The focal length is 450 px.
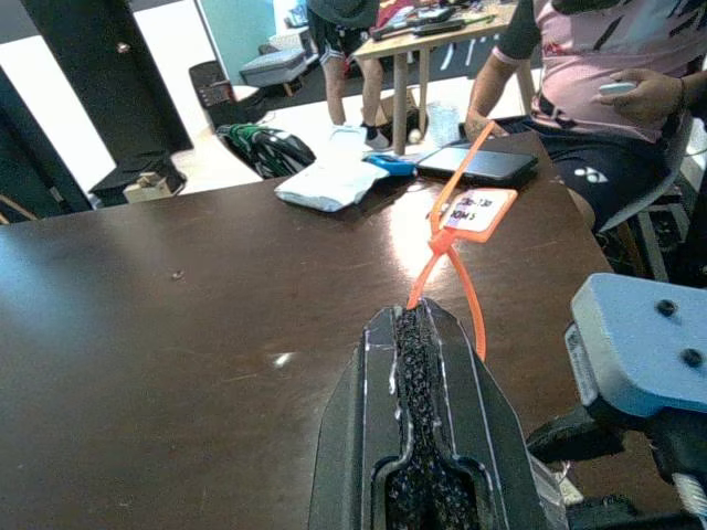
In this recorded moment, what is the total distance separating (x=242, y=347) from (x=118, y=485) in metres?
0.14

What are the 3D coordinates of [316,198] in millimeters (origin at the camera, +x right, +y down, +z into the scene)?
(-51, -87, 584)

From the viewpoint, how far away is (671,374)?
13.4cm

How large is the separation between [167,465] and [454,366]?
315 mm

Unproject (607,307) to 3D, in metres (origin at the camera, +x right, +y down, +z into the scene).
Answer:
(0.087, 0.015, 0.154)

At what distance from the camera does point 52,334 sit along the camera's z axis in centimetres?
51.0

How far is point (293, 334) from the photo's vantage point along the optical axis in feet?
1.34

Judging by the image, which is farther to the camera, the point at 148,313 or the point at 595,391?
the point at 148,313

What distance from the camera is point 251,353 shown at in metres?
0.40

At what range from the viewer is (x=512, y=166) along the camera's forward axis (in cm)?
54.1

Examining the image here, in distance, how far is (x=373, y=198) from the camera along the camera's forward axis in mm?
595

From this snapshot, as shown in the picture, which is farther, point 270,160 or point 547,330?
point 270,160

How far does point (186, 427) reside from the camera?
0.35 meters

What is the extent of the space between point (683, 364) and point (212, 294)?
44.3 centimetres

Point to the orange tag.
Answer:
(477, 208)

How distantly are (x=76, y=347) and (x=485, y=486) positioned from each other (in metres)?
0.52

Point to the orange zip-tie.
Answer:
(449,250)

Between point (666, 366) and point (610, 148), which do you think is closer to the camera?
point (666, 366)

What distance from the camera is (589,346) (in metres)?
0.16
